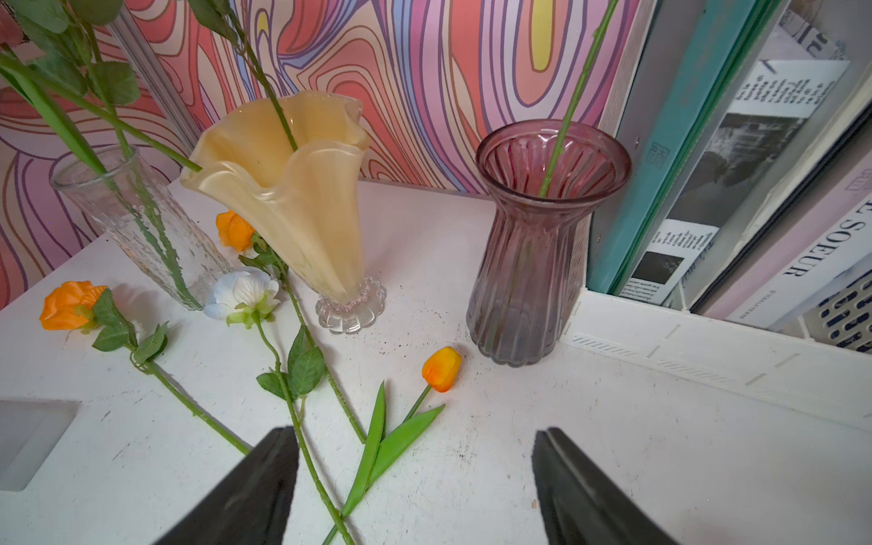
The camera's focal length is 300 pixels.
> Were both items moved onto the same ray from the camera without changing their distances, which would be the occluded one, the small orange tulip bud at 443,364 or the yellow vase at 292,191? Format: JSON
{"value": "the small orange tulip bud"}
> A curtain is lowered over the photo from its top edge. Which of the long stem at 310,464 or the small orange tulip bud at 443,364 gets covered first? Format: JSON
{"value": "the small orange tulip bud"}
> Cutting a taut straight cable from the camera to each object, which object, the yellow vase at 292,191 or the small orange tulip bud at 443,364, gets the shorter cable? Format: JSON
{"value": "the yellow vase"}
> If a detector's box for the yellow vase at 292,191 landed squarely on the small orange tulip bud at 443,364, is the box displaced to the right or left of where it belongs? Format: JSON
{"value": "right"}
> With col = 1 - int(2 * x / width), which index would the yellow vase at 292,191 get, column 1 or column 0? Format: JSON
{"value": "column 1"}
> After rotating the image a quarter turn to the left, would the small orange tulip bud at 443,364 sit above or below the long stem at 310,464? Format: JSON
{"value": "above"}
